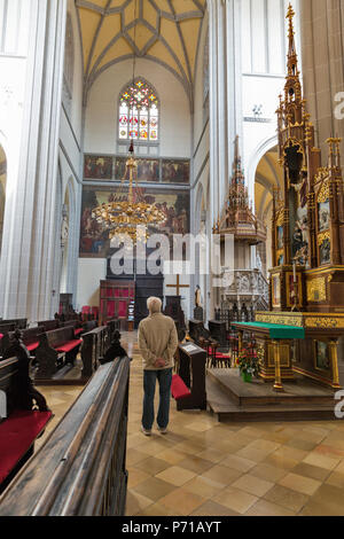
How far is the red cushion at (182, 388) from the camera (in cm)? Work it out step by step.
Edges: (176, 373), (176, 400)
Real size ≈ 37.3 cm
Apparent size = 400 - 373 = 27 px
Focal length ≈ 330 px
Distance = focal length · real size / apparent size = 330 · 37.3 / 27 = 455.9 cm
